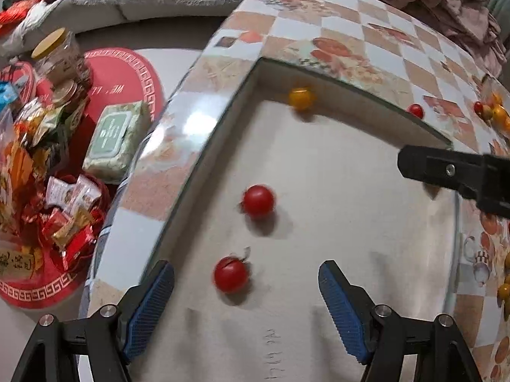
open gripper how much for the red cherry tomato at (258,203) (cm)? 2.2
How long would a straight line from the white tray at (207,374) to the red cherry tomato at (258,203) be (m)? 0.125
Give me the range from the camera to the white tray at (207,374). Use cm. 12.8
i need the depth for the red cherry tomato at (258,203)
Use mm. 149
